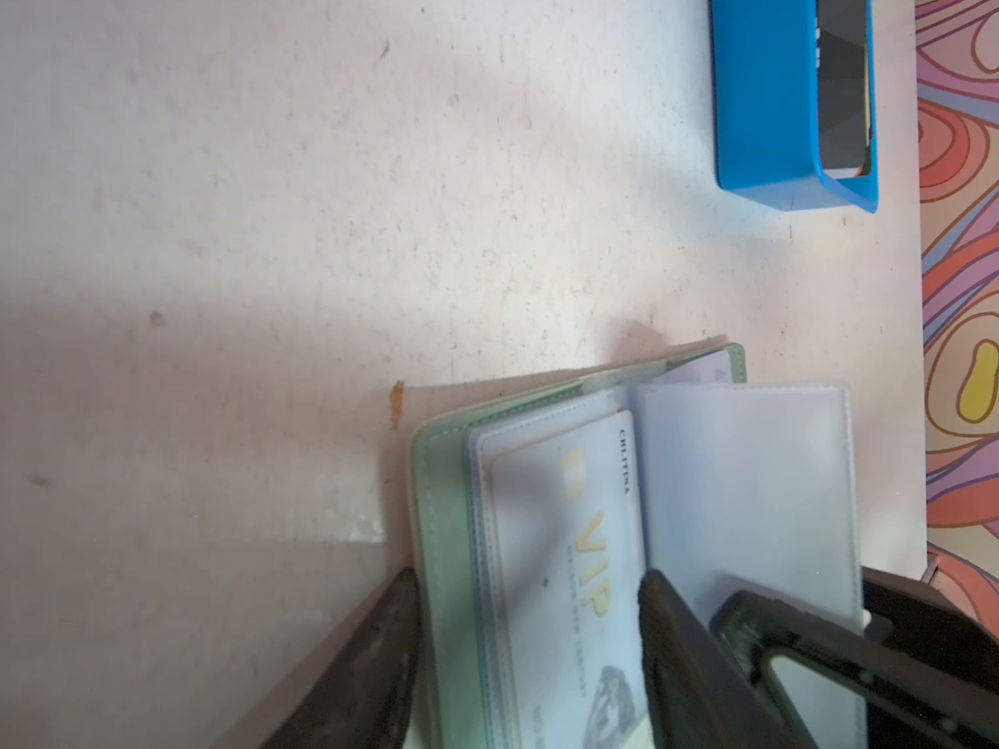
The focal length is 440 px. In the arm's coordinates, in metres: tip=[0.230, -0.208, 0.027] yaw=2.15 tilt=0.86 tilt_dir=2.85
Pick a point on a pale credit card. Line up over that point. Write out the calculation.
Pale credit card: pixel (577, 540)
Spot straight below the gripper: (496, 586)
Offset right in the image ~ 0.027 m
Offset up in the image ~ 0.004 m
Image right, in the arm's axes = (cos(yaw), sin(yaw)) = (cos(2.15), sin(2.15)) = (-0.547, 0.837)
Image up, in the arm's axes = (-sin(yaw), cos(yaw)) = (-0.837, -0.547)
Move = offset right * image right + offset up * image up = 0.027 * (-0.547, 0.837) + 0.004 * (-0.837, -0.547) = (-0.018, 0.020) m
Goal = tip + move = (0.230, -0.208) + (-0.018, 0.020) = (0.212, -0.188) m
Length of the move = sqrt((-0.018)**2 + 0.020**2) = 0.027 m
Lined up to begin with (within 0.02 m)? 0.027 >= 0.02, so no
